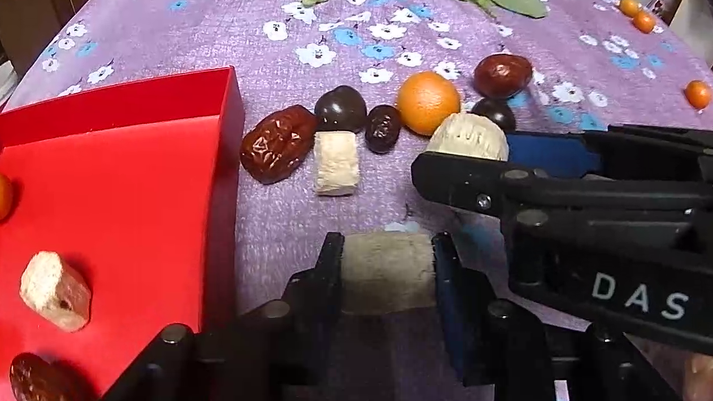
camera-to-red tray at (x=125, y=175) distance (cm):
15.1
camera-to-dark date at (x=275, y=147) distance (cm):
15.4
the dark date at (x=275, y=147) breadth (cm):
2.8
